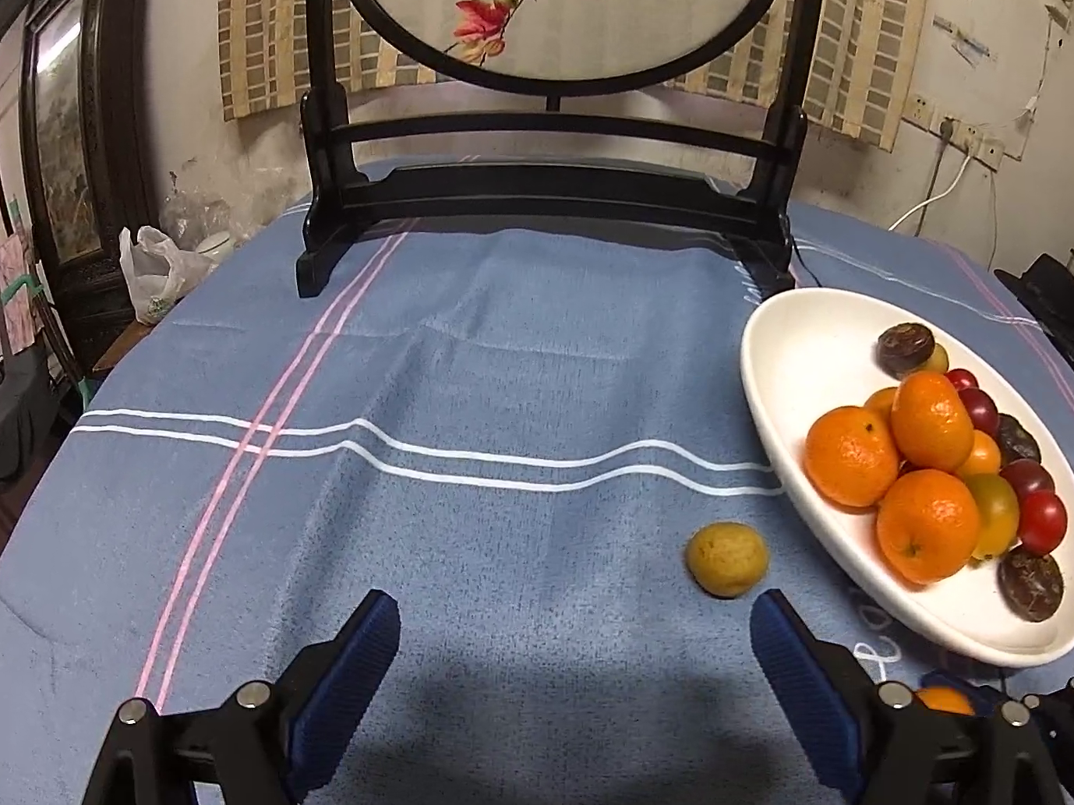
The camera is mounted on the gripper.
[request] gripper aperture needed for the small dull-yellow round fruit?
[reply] 28 millimetres.
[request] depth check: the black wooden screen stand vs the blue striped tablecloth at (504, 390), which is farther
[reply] The black wooden screen stand.
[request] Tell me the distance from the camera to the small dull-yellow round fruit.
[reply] 153 millimetres.
